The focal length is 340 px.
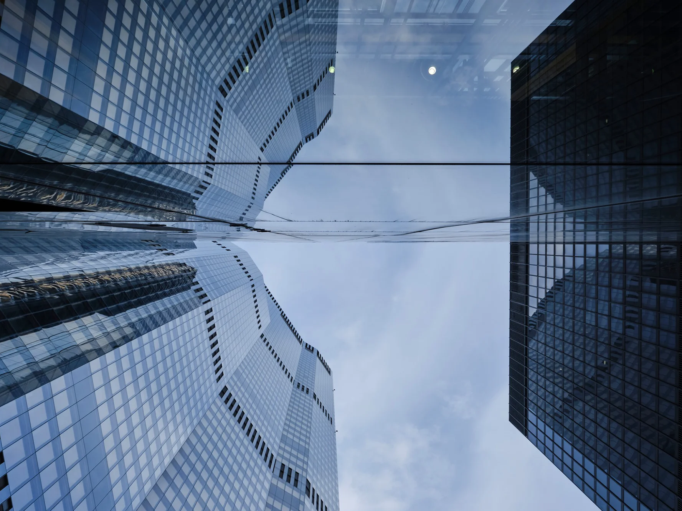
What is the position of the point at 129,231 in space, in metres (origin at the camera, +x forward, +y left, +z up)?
(37.41, 24.31, 2.72)

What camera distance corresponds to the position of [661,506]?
70.1 ft

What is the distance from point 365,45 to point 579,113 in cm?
1598

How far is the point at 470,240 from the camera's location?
24.0 m

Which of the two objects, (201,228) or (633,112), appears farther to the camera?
(201,228)

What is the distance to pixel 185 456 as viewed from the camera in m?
51.6

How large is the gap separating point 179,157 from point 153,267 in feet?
82.8

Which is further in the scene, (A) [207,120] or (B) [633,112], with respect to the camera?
(A) [207,120]

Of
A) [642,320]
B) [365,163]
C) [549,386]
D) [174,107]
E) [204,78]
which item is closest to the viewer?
[365,163]

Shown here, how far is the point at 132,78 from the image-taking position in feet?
97.6

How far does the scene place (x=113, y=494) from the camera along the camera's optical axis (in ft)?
106

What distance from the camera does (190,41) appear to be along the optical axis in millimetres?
41844

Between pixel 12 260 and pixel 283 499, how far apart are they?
219 feet

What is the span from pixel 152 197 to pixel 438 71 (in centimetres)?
4622

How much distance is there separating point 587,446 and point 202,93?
195 ft

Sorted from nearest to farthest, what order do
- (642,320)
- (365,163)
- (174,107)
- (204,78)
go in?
(365,163)
(642,320)
(174,107)
(204,78)

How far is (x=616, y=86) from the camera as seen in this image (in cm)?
1395

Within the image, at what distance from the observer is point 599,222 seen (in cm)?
1564

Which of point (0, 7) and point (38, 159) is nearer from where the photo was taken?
point (0, 7)

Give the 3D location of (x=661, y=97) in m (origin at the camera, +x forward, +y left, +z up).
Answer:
(11.43, -10.46, 5.18)

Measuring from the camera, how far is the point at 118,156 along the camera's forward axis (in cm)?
3268

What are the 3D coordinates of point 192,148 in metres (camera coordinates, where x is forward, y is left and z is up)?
(47.66, 21.57, 15.47)

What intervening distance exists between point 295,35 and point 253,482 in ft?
263
